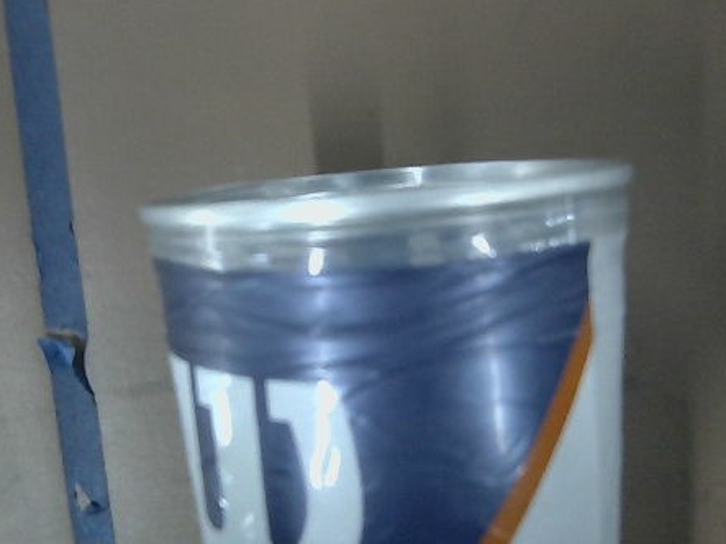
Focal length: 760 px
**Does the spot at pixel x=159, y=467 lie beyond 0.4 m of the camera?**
nope

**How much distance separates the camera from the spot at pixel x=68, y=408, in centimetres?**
around 18.3 cm

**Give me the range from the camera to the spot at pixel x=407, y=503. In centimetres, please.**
around 10.6 cm

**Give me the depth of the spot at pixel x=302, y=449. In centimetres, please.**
around 10.7 cm

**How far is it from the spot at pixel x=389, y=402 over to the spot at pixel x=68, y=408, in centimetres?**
around 10.8 cm

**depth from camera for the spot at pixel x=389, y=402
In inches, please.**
around 4.2 in

